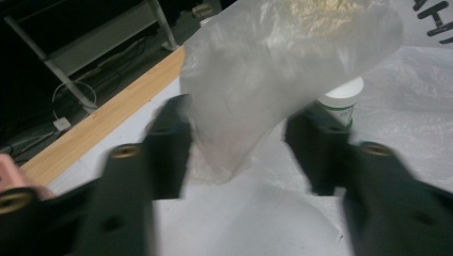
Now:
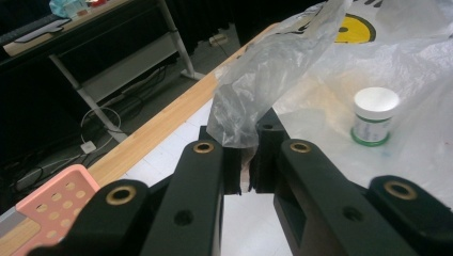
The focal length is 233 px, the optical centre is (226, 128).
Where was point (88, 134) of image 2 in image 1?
[61, 111]
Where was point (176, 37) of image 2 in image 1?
[155, 6]
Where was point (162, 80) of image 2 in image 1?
[142, 53]
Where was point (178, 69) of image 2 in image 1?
[159, 42]
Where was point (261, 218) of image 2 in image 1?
[224, 214]
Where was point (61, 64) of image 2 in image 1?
[22, 31]
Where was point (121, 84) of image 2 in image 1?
[95, 57]
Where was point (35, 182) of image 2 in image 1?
hidden
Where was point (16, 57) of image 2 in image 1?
out of view
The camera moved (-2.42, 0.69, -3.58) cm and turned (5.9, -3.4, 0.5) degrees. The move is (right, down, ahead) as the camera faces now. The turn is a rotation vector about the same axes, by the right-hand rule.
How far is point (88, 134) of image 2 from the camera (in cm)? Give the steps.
In image 1: (61, 111)
Lens distortion: small
With the camera's turn undone = (61, 111) rotated by (-5.9, 3.4, -0.5) degrees = (81, 137)
Disparity in x = 81 - 88 = -7 px, too small to triangulate
Depth ≈ 155.0 cm
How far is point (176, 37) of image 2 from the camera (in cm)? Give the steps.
In image 1: (155, 6)
Lens distortion: small
With the camera's turn undone = (155, 6) rotated by (-5.9, 3.4, -0.5) degrees = (172, 37)
Disparity in x = 172 - 176 = -4 px, too small to triangulate
Depth ≈ 166.8 cm
